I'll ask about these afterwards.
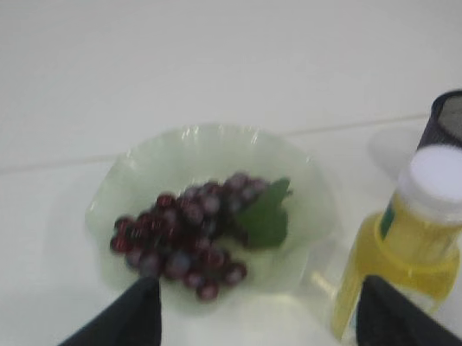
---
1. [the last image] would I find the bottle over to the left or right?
right
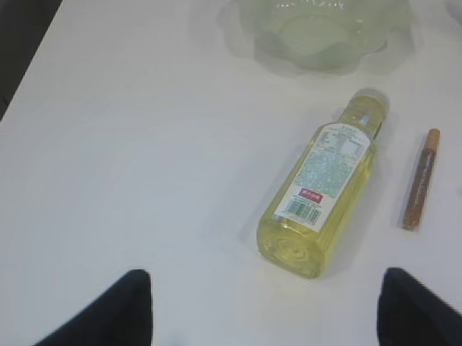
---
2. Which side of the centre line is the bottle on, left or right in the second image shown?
right
